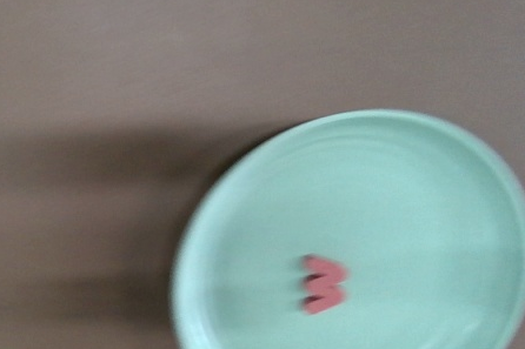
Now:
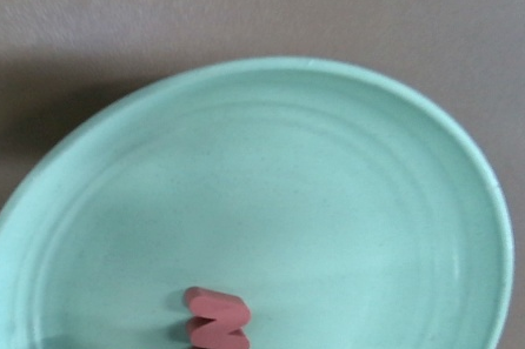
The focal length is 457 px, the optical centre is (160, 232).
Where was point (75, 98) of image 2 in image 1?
[242, 134]
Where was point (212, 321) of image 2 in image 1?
[320, 277]
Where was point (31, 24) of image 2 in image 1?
[220, 92]
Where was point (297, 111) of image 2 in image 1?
[380, 140]
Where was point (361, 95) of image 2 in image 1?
[422, 130]
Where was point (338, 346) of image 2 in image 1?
[409, 302]
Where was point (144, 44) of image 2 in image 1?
[285, 102]
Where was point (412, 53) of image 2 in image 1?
[457, 103]
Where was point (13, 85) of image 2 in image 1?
[207, 126]
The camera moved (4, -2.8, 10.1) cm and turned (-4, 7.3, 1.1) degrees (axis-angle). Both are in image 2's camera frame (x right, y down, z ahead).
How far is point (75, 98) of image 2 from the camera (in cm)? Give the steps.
Same point in image 1: (242, 134)
Lens distortion: small
With the camera's turn undone = (242, 134) rotated by (4, -7.3, -1.1) degrees = (182, 101)
Parallax in x = 182 - 75 = 107 px
Pixels from centre = 182 - 160 = 22 px
Depth = (focal length * move right - pixels from centre * move ahead) / parallax = (457 * 4 - 22 * 10.1) / 107 = (1828 - 222.2) / 107 = 1605.8 / 107 = 15.0 cm
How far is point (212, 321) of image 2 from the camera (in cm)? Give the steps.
Same point in image 1: (320, 277)
Lens distortion: small
With the camera's turn undone = (320, 277) rotated by (4, -7.3, -1.1) degrees = (257, 241)
Parallax in y = 241 - 321 = -80 px
Pixels from centre = 241 - 232 = 9 px
Depth = (focal length * move down - pixels from centre * move ahead) / parallax = (457 * (-2.8) - 9 * 10.1) / (-80) = (-1279.6 - 90.9) / (-80) = -1370.5 / (-80) = 17.1 cm
